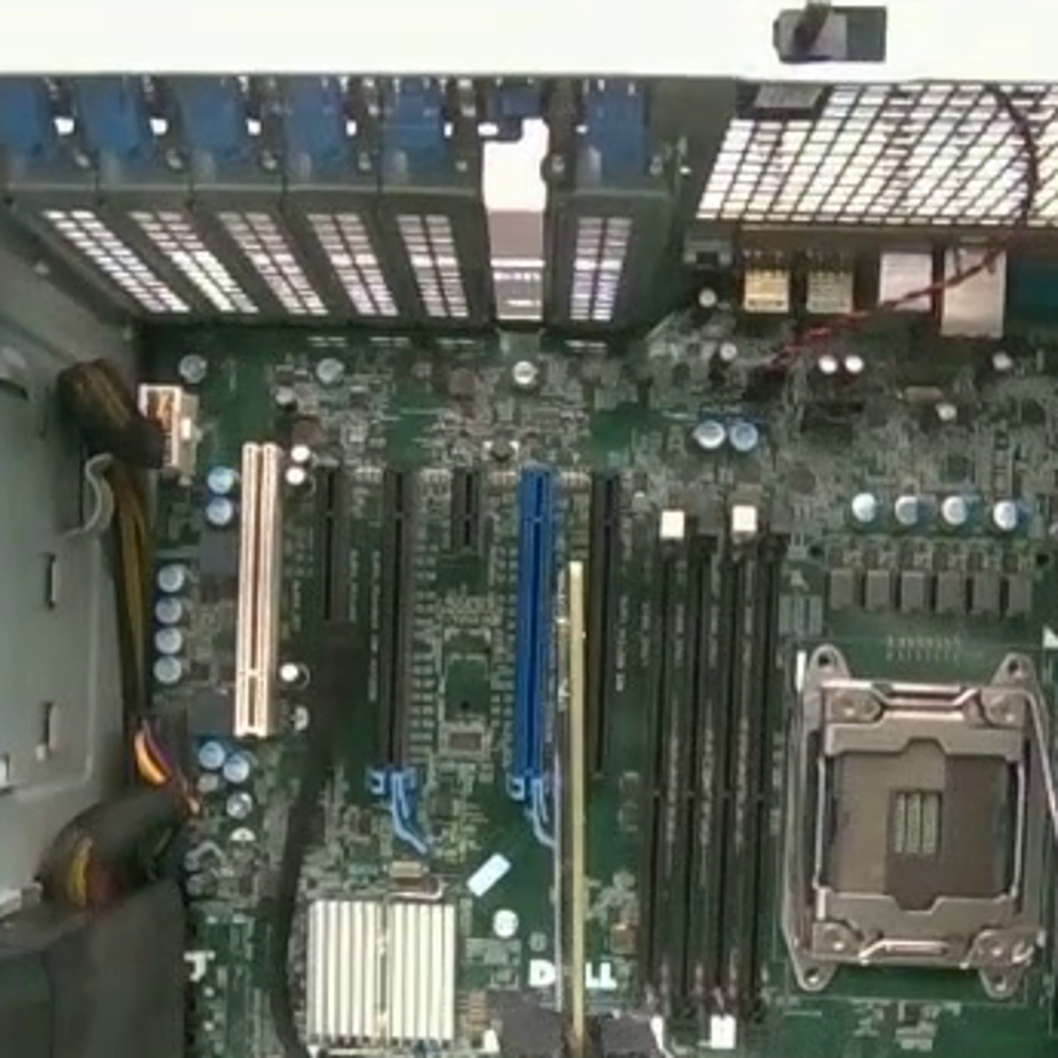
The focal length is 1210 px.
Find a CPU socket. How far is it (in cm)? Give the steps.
Pixel: (909, 798)
Opposite edges: (911, 965), (918, 686)
Apparent size = sqrt((918 - 911)^2 + (965 - 686)^2) = 279 px
Physical size: about 8.2 cm
Distance = focal length * physical size / apparent size = 1210 * 8.2 / 279 = 35.6 cm
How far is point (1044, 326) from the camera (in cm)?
35.4
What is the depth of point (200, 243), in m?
0.29
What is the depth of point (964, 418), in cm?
35.6
